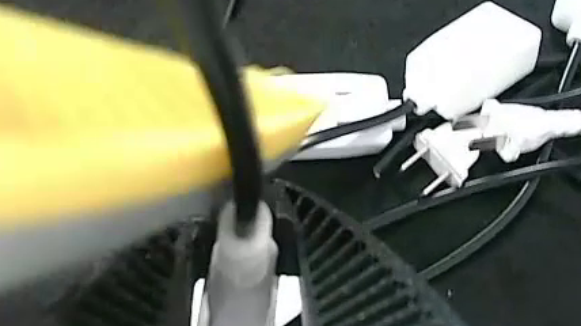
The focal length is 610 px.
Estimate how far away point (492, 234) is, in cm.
23.1
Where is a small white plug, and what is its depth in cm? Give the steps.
Location: (443, 146)
Opposite edges: (415, 144), (468, 170)
Span in pixels = √((468 - 415)² + (170 - 144)²) = 59 px
Real span ≈ 2.2 cm
Distance = focal length × real span / span in pixels = 610 × 2.2 / 59 = 22.7 cm
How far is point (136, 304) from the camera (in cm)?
9.3
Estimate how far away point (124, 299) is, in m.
0.094
